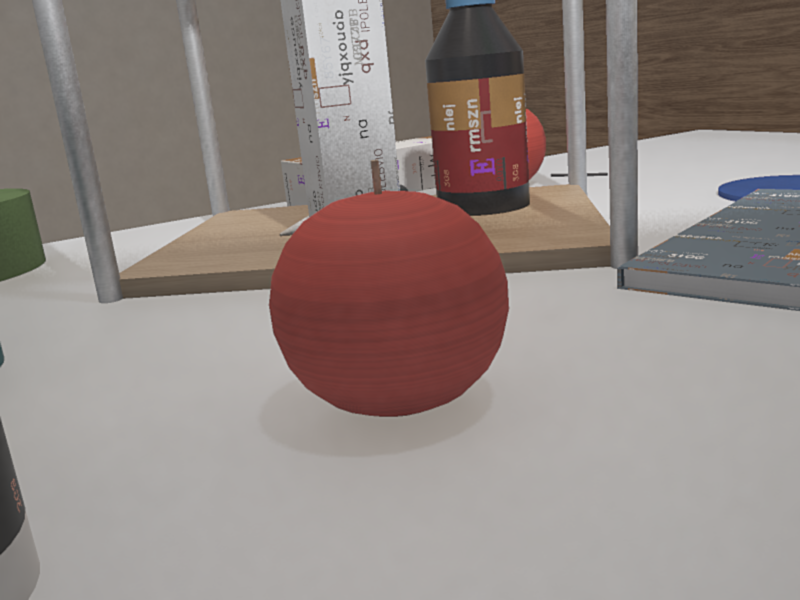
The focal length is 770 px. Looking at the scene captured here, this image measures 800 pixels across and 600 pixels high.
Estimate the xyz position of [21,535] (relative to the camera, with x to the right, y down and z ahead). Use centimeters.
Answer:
(-8.5, 5.3, 17.2)

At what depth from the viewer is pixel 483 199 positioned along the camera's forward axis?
1.562ft

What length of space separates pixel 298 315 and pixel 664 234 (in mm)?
284

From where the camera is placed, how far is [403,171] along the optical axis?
64.8 cm

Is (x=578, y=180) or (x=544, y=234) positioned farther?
(x=578, y=180)

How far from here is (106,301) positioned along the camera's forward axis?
408 millimetres

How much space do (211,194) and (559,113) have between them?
3.850 metres

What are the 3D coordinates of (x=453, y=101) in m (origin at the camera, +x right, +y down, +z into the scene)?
(0.032, -0.120, 0.463)

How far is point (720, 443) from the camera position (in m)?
0.208

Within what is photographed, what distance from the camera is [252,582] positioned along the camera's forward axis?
170mm

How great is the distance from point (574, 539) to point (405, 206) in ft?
0.332

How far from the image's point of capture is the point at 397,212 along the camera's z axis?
0.218 m

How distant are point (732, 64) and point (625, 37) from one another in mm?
3477

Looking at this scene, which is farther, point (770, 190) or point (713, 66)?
point (713, 66)

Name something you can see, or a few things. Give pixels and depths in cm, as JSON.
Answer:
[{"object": "bottle", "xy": [478, 111], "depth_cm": 46.0}]

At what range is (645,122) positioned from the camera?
3.799 m

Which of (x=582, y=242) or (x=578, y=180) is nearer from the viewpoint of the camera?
(x=582, y=242)

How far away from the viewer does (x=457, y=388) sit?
0.738 feet
